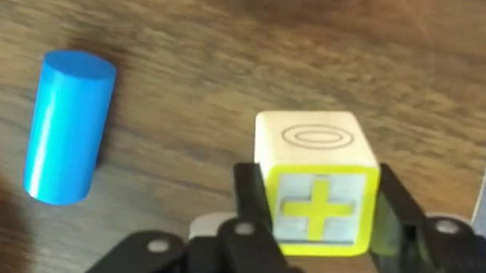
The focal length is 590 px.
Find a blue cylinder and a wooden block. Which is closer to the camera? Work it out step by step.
Blue cylinder: pixel (78, 73), depth ~ 23.3 cm
Wooden block: pixel (317, 161), depth ~ 15.1 cm
Compare the depths: 15.1 < 23.3
Closer to the camera: wooden block
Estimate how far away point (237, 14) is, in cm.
24.2
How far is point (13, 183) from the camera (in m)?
0.286
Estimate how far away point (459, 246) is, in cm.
12.2
